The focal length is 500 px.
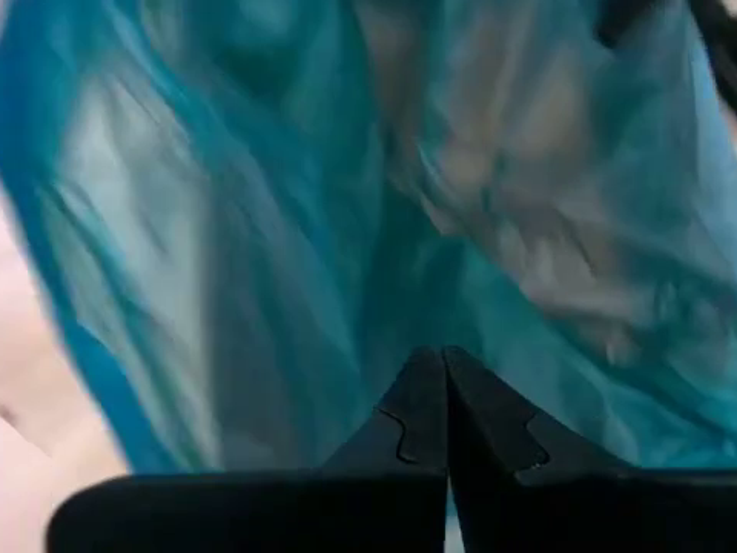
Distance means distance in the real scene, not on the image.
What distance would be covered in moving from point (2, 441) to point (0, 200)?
0.15m

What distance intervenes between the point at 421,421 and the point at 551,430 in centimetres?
1.8

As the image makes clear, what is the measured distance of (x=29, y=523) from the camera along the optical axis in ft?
0.99

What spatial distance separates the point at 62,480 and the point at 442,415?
325 mm

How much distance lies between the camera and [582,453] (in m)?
0.06

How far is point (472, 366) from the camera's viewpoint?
0.09 meters

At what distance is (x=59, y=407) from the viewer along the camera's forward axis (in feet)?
1.03

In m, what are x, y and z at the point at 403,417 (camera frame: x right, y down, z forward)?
(0.005, 0.020, 0.070)

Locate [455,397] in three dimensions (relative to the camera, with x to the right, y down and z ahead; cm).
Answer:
(1.4, 2.0, 8.1)

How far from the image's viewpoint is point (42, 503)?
1.000ft

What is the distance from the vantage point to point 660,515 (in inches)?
1.35

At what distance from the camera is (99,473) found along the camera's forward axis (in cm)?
31.5

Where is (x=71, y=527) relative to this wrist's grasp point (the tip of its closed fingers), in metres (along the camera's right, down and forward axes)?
(-0.038, -0.002, -0.072)

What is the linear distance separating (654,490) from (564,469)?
23 mm

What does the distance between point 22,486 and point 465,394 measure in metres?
0.33

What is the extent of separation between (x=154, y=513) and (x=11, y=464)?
0.34 meters

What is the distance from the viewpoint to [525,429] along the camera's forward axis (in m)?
0.07

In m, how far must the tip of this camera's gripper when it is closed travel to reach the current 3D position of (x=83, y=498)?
0.08

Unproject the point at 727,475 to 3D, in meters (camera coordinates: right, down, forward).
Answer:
(0.026, 0.014, 0.034)

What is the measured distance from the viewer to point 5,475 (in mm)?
301
